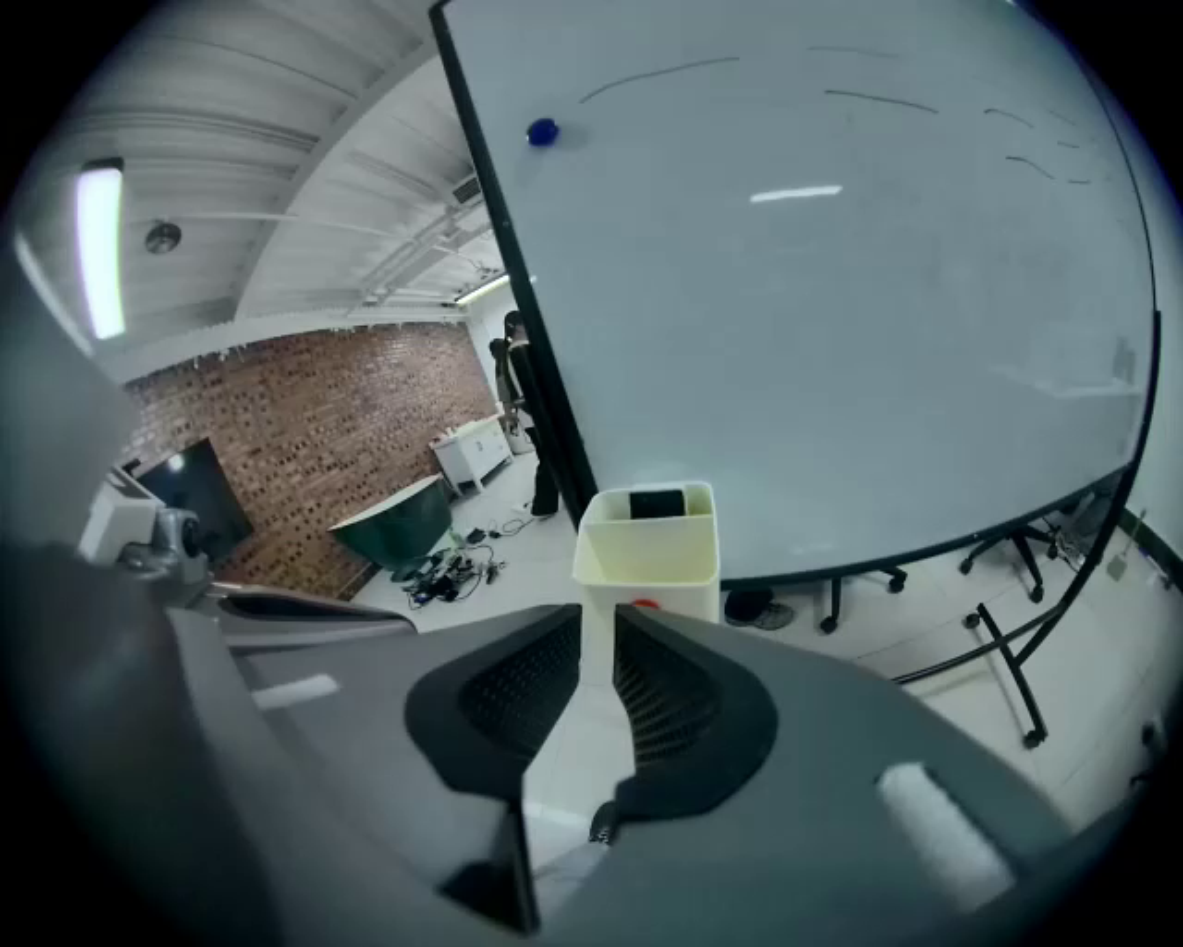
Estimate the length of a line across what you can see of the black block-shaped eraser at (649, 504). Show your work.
Actual size ~ 5.4 cm
Endpoints: (629, 506), (684, 502)
Size in pixels = sqrt((684 - 629)**2 + (506 - 502)**2) = 55 px
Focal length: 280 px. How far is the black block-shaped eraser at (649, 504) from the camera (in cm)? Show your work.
Depth = focal length * actual size / size in pixels = 280 * 5.4 / 55 = 27.5 cm
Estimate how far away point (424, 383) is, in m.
3.135
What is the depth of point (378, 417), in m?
2.544
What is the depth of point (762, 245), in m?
0.155
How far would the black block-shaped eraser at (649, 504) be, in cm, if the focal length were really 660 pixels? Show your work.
Depth = focal length * actual size / size in pixels = 660 * 5.4 / 55 = 64.8 cm
